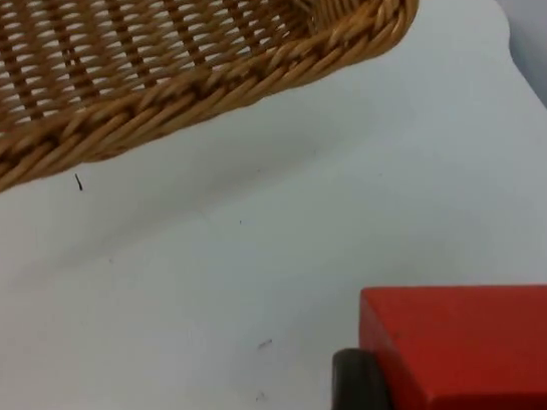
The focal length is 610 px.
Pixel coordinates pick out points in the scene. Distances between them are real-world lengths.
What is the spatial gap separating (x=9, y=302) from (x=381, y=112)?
33.8 centimetres

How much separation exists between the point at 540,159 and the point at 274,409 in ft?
1.085

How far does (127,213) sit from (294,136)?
15.3 cm

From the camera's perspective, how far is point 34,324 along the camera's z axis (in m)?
0.416

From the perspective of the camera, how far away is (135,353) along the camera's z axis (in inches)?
16.58

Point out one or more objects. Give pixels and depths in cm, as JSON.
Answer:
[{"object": "red cube", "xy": [483, 350], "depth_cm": 9.2}]

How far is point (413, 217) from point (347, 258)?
7.1cm

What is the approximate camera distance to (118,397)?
407 millimetres

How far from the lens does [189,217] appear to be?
469mm

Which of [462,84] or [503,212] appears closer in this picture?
[503,212]

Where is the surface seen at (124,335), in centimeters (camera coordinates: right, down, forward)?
(-10.4, 9.1, 42.4)

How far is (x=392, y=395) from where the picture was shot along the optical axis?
96mm

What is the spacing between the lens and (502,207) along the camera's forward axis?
0.531 m

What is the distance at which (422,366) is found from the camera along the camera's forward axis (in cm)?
8.8

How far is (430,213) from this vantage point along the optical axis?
51.4 cm

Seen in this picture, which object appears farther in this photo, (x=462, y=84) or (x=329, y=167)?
(x=462, y=84)

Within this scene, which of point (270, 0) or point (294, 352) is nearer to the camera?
point (294, 352)

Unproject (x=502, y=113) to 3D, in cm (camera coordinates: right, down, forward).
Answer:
(21.0, -8.4, 57.1)
